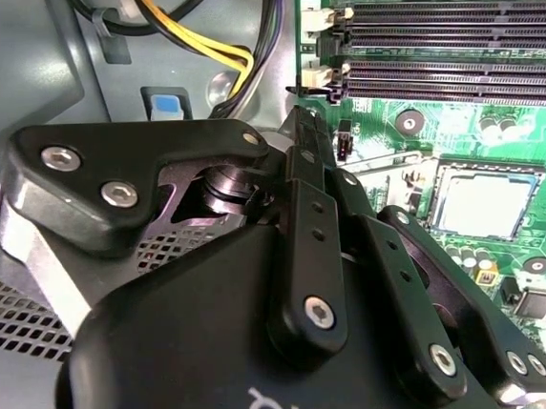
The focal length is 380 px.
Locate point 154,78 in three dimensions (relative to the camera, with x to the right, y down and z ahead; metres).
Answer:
(-0.060, -0.064, 0.191)

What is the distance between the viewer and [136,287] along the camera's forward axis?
2.50 inches

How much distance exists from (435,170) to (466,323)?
89 mm

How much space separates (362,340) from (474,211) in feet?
0.42

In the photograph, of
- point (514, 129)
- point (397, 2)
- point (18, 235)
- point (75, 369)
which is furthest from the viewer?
point (514, 129)

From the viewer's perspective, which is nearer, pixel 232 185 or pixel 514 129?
pixel 232 185

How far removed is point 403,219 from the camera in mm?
129

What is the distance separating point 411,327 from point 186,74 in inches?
6.23

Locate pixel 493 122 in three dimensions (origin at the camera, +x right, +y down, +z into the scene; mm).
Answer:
(91, -34, 155)

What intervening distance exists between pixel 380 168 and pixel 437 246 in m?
0.06

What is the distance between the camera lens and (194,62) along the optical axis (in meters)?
0.18

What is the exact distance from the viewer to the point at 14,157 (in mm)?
69

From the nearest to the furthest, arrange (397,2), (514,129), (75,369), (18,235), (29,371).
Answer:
(75,369)
(18,235)
(29,371)
(397,2)
(514,129)

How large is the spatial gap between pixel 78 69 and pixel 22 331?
0.439ft

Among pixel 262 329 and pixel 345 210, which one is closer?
pixel 262 329

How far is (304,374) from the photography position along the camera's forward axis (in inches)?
2.51

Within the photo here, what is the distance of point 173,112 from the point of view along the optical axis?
0.651 ft

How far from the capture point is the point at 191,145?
0.333 ft

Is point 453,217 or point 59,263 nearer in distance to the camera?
point 59,263

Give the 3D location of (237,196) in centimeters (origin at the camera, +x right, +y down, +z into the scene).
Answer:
(-1.1, -0.2, 12.0)

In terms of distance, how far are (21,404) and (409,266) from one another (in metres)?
0.10

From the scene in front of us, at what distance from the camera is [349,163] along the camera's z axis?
18.3 centimetres

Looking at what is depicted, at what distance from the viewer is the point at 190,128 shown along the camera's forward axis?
10.8 centimetres
